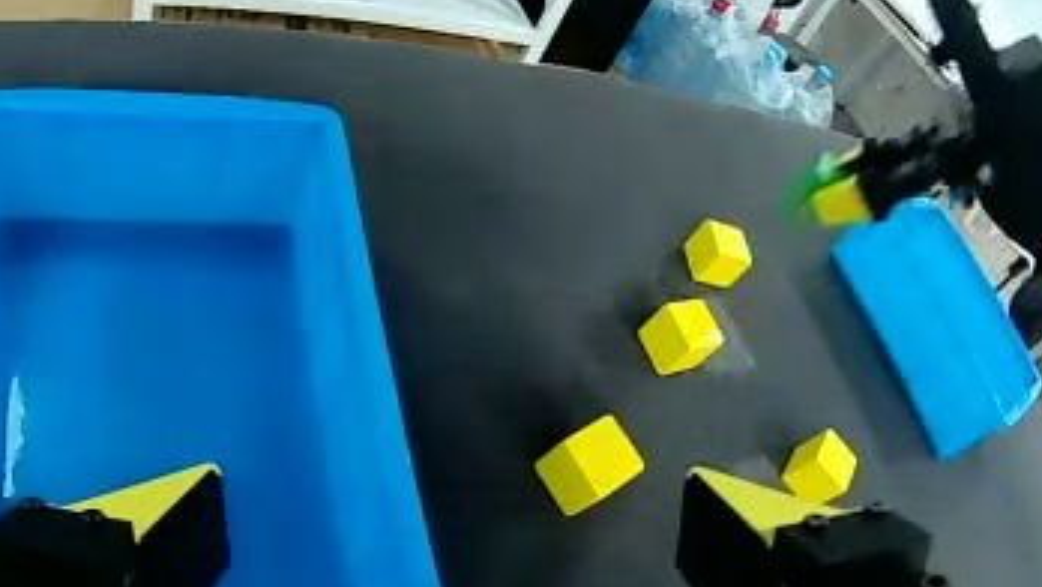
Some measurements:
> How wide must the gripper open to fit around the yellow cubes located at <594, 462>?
Best guess: 4.3 cm.
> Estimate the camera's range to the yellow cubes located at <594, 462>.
Its depth is about 24.8 cm.
